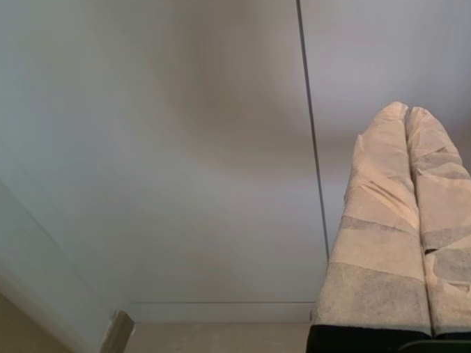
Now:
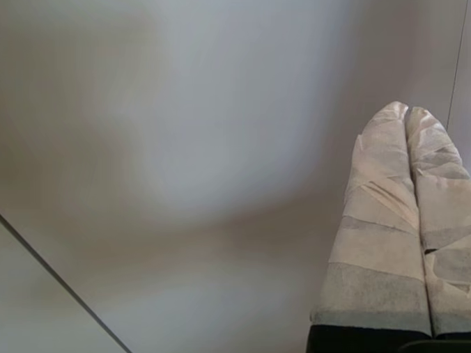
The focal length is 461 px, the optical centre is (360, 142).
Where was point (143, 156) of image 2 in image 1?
[406, 44]
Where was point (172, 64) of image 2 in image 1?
out of view
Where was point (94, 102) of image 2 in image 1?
out of view
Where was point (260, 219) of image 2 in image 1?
[459, 132]
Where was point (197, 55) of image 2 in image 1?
out of view
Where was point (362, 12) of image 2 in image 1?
out of view
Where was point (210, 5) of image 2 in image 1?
out of view
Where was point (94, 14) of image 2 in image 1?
out of view
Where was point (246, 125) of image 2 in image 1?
out of view
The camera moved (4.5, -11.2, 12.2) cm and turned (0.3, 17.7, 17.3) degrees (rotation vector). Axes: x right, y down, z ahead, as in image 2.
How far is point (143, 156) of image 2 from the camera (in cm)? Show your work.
In image 1: (406, 44)
Lens distortion: small
Corrected for the turn = (406, 44) rotated by (-0.3, -17.7, -17.3) degrees = (232, 56)
Disparity in y = 56 - 156 = -100 px
Pixels from centre = 56 - 142 = -86 px
Depth = (focal length * move down - pixels from centre * move ahead) / disparity = (461 * (-11.2) - (-86) * 12.2) / (-100) = (-5163.2 - (-1049.2)) / (-100) = -4114 / (-100) = 41.1 cm
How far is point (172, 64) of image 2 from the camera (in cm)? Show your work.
In image 1: out of view, so can't triangulate
Depth ≈ 36.8 cm
